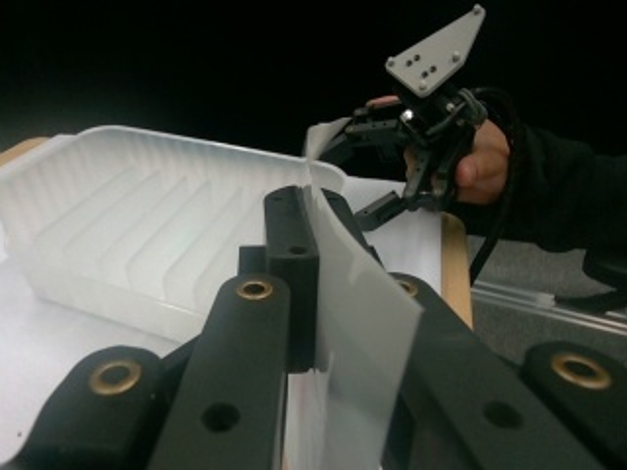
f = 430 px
Prompt: Distance from camera to the surface at <434, 237>: does it exceed 56 centimeters? Answer in JSON.
Response: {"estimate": false}

Prompt: Distance from camera to the surface at <83, 171>: does it exceed 50 centimeters? Answer in JSON.
Response: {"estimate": false}

Prompt: Distance from camera to the surface at <508, 228>: does it exceed 20 centimeters? Answer in JSON.
Response: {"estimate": true}

